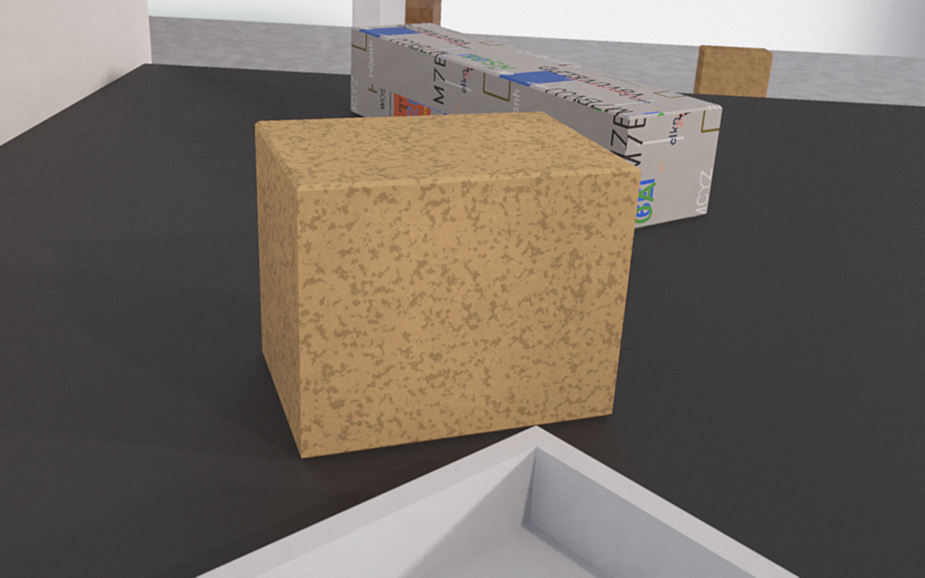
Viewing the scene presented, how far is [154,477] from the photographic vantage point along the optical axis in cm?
18.8

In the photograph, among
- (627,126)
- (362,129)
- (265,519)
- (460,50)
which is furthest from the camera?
(460,50)

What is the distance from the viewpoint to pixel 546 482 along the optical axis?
0.171m

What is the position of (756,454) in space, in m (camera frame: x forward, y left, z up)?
(0.206, -0.060, -0.034)

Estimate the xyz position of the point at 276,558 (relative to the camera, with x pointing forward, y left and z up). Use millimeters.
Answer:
(140, 26, -37)

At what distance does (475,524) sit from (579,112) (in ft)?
0.633

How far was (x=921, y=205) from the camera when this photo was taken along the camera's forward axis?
370mm

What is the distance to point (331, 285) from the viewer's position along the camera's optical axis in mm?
183

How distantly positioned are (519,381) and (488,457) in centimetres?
4.1

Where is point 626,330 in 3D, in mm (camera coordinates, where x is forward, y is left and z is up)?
(258, -42, -11)

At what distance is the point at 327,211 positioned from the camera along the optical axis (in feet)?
0.583

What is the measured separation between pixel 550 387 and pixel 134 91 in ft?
1.114

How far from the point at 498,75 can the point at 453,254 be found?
0.617 ft

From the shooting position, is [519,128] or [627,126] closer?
[519,128]

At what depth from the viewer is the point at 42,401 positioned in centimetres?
21.2

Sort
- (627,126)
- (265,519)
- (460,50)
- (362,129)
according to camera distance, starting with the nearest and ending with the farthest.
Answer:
(265,519)
(362,129)
(627,126)
(460,50)

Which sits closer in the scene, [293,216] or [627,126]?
[293,216]

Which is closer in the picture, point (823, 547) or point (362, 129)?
point (823, 547)

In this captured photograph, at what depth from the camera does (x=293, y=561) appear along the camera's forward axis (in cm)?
14.1

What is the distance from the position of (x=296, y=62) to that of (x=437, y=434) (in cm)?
385.9

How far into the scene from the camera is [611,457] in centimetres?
20.2

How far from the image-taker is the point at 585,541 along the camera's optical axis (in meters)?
0.167
